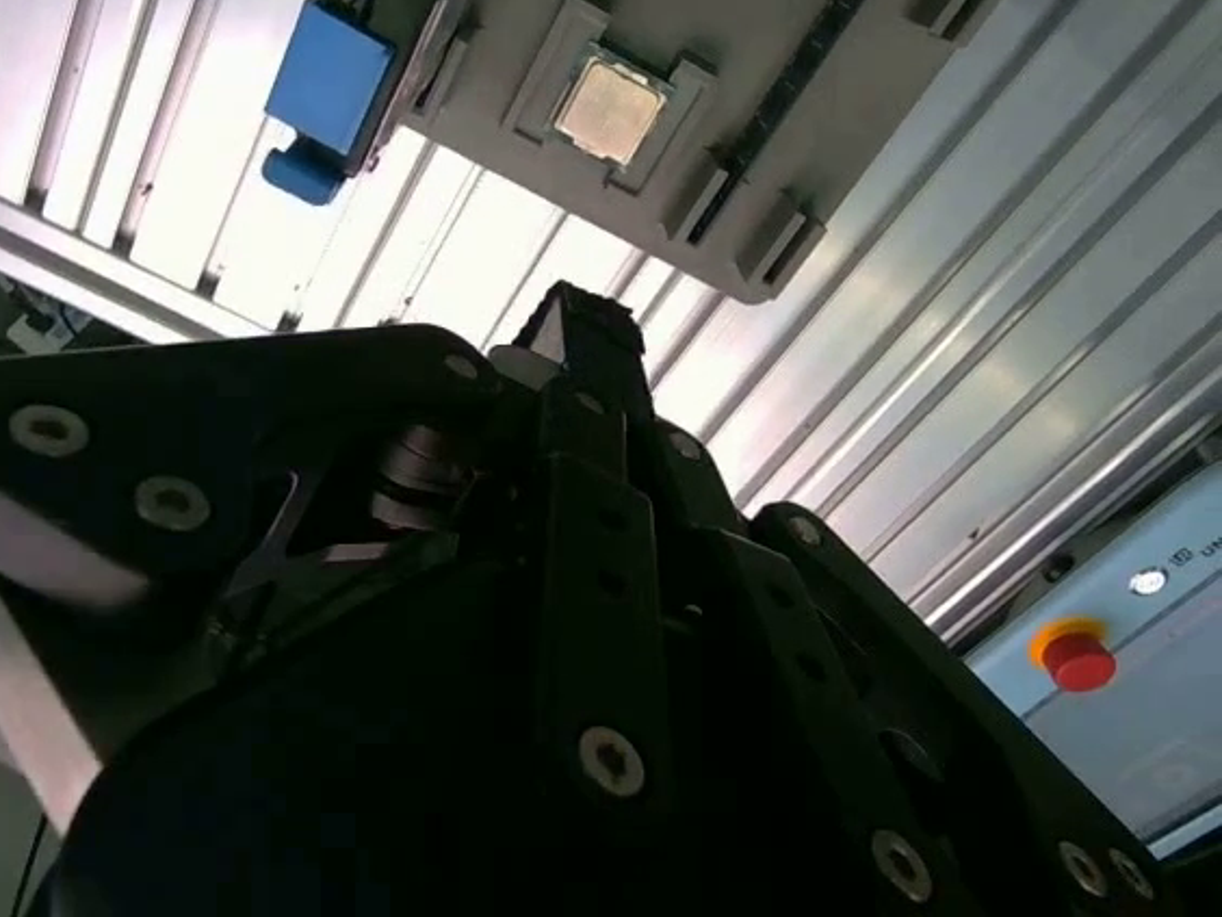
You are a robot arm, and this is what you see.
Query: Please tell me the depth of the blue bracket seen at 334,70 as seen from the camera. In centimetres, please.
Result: 18.5
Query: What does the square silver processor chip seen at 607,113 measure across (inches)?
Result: 1.3
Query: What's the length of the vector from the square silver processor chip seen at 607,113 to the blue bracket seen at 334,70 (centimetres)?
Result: 16.0
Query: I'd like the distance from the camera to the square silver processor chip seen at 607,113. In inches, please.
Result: 12.7
